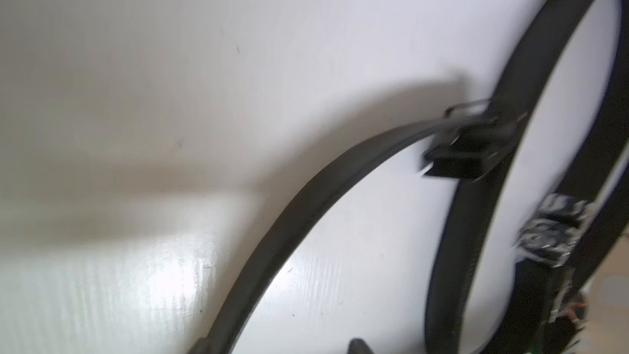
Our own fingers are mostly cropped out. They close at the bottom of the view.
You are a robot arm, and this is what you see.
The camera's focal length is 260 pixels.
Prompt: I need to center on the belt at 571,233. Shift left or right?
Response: Confirmed: right.

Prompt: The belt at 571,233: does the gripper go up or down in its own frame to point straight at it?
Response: You'd move down.

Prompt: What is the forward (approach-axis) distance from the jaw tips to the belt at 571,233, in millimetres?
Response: 173 millimetres from the fingertips.

